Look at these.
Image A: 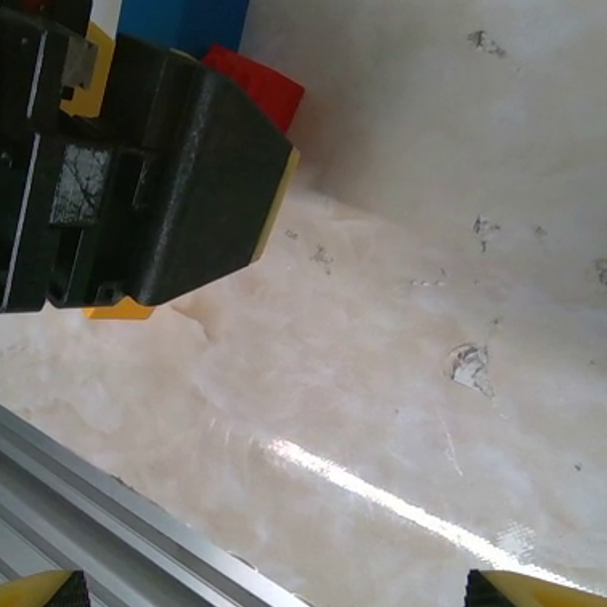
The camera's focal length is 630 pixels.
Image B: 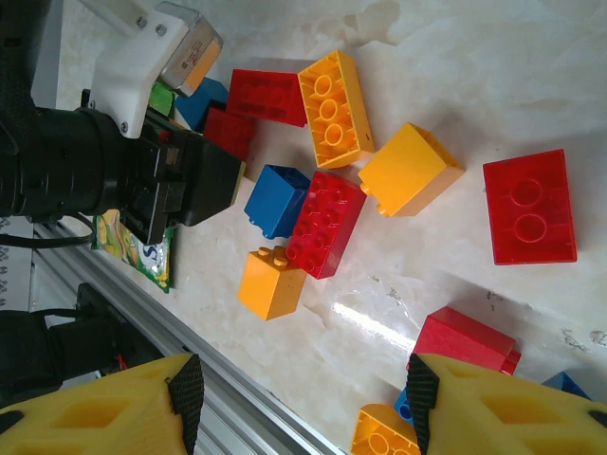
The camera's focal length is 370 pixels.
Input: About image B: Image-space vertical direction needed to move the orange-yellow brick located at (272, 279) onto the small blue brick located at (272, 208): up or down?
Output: up
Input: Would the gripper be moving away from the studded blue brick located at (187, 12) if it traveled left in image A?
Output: no
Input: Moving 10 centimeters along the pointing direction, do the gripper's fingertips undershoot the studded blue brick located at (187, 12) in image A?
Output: yes
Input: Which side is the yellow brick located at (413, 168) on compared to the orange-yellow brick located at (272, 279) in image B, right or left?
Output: right
